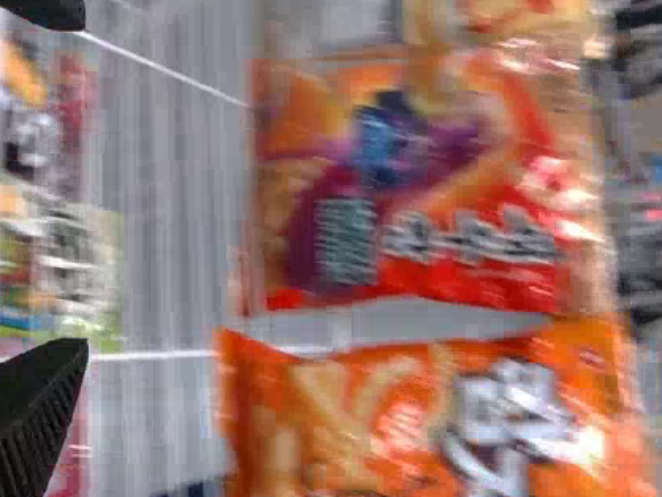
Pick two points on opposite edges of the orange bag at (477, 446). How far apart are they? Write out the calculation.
Real size ≈ 20.3 cm
Edges: (234, 454), (641, 441)
Size in pixels = √((641 − 234)² + (454 − 441)²) = 407 px
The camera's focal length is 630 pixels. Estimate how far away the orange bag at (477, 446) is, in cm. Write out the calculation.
Depth = focal length × real size / size in pixels = 630 × 20.3 / 407 = 31.4 cm
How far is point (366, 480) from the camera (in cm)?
29.5
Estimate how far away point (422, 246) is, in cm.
35.0
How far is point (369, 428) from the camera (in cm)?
30.5
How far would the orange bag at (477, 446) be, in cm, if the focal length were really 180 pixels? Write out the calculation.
Depth = focal length × real size / size in pixels = 180 × 20.3 / 407 = 9.0 cm
